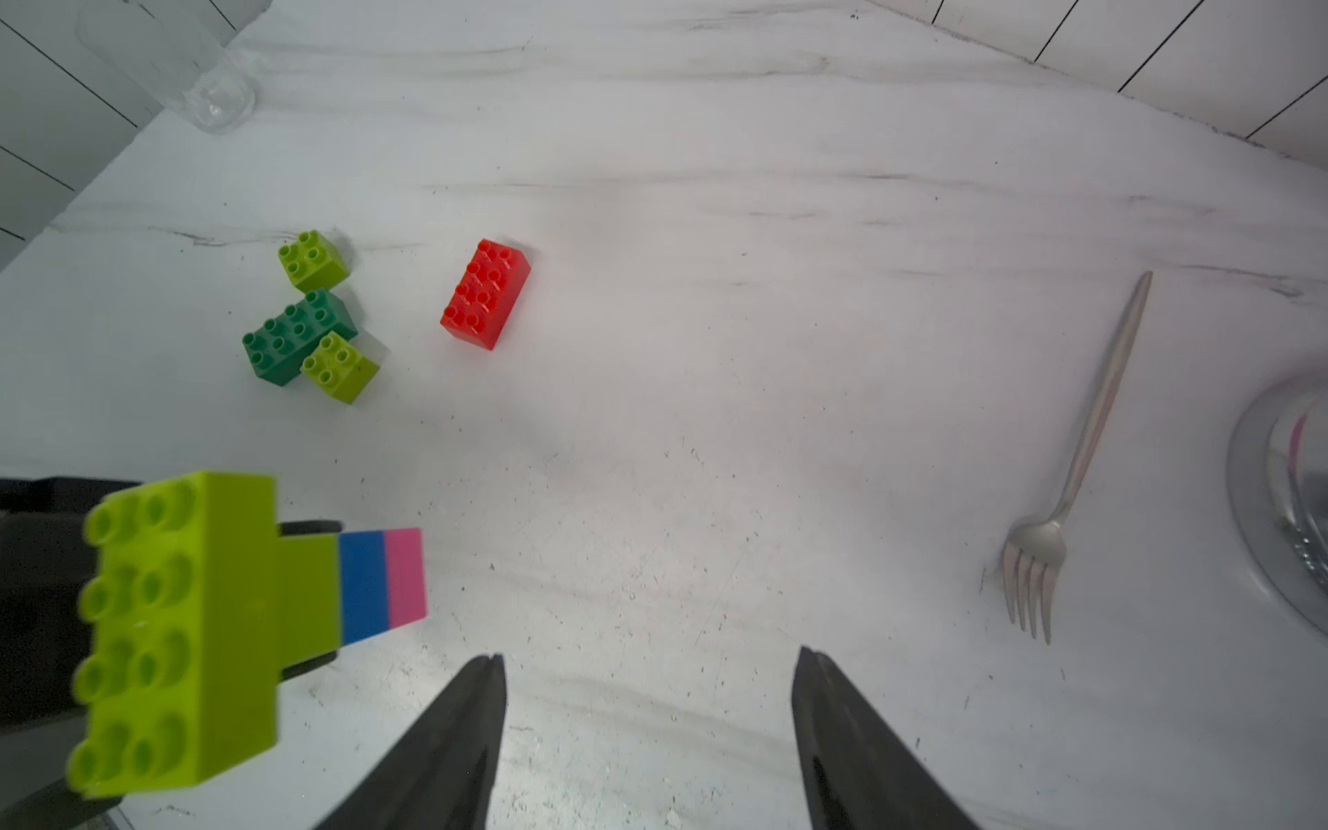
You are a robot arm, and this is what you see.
### If you measured the red brick near [487, 294] with a tape, what would you get along its longest side, in cm?
The longest visible dimension of the red brick near [487, 294] is 6.7 centimeters.

### Tell me which of the metal fork and the dark-green brick near [294, 334] sits nearer to the lens.
Of the dark-green brick near [294, 334] and the metal fork, the one nearer the lens is the metal fork.

